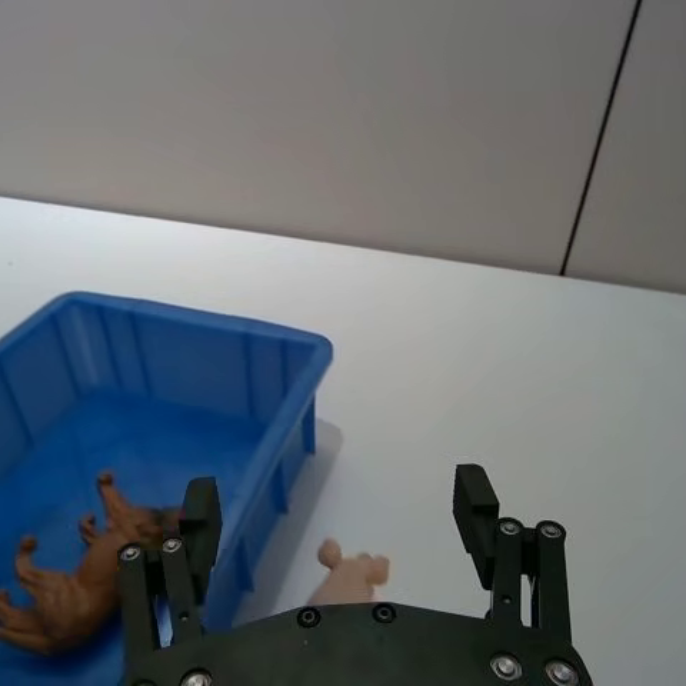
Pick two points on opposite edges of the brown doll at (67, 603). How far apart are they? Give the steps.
Real size ≈ 4.8 cm
Endpoints: (15, 561), (98, 629)
Size in the image = √((98 - 15)² + (629 - 561)²) = 107 px
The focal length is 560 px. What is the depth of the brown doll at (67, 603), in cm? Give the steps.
Depth = focal length × real size / size in the image = 560 × 4.8 / 107 = 25.1 cm
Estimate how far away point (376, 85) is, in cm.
49.1
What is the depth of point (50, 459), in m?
0.33
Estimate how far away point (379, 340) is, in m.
0.44
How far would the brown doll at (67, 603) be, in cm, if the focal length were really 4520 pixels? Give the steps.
Depth = focal length × real size / size in the image = 4520 × 4.8 / 107 = 202.8 cm
